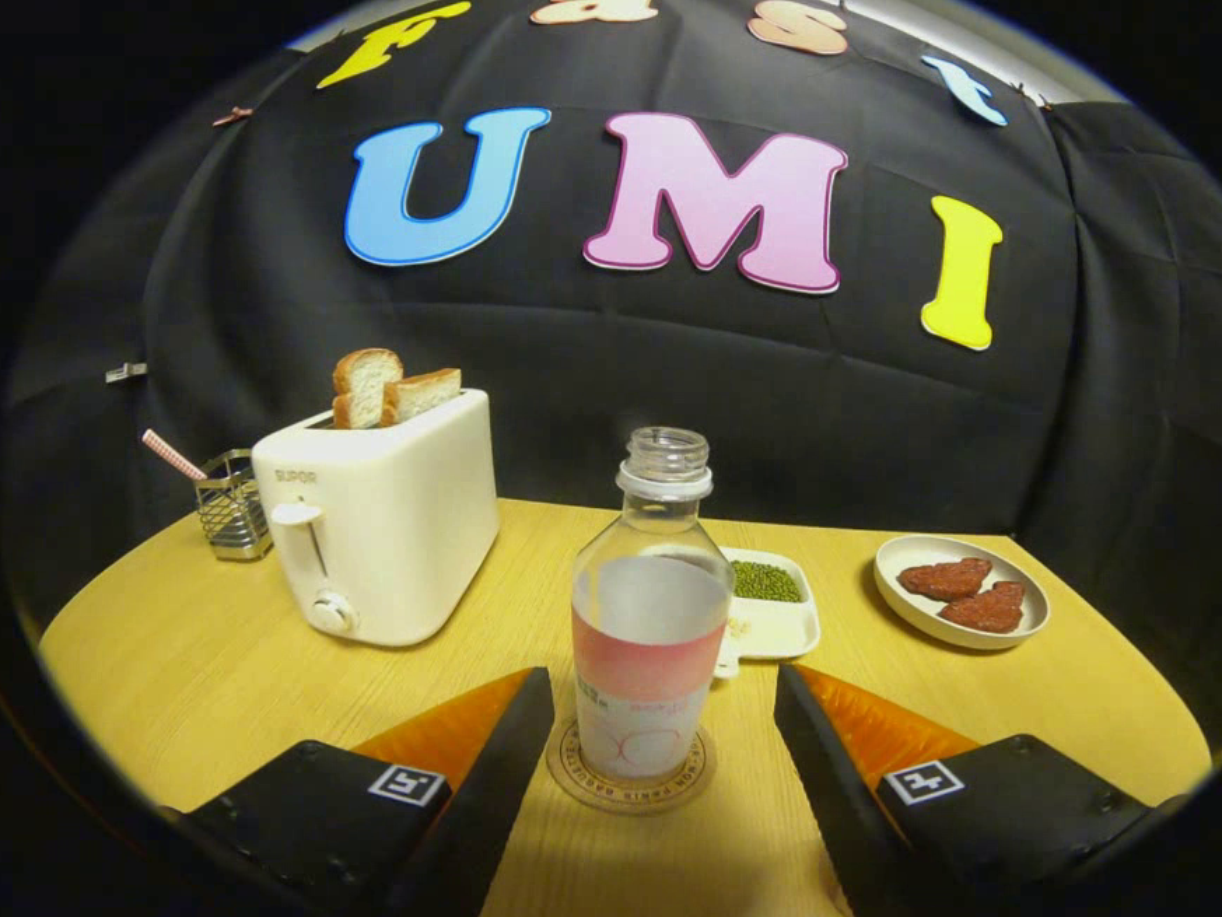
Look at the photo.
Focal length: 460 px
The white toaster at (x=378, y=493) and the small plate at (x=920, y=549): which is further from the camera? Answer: the small plate
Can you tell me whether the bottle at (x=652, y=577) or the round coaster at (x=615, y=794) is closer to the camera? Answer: the bottle
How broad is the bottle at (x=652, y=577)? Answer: around 5.0 centimeters
